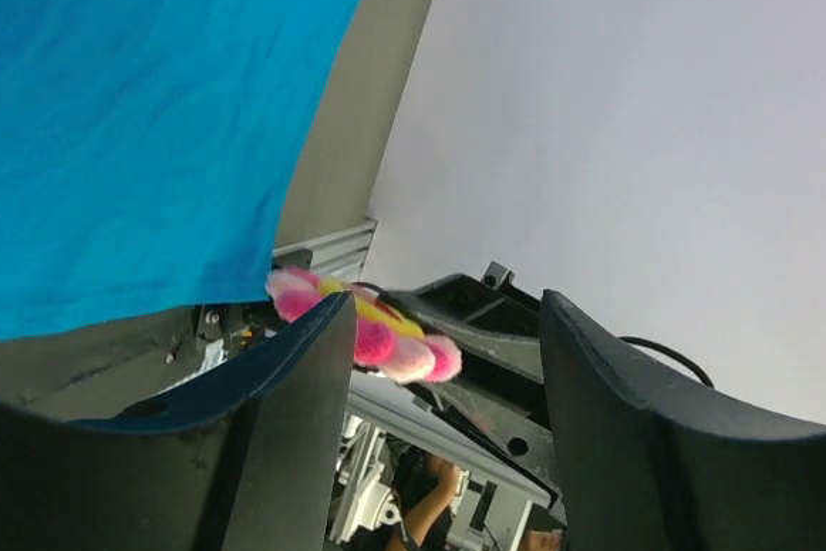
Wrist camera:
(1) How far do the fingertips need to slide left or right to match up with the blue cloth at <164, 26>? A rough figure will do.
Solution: 0.18 m left
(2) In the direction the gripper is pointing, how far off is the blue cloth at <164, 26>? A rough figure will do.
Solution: 0.24 m
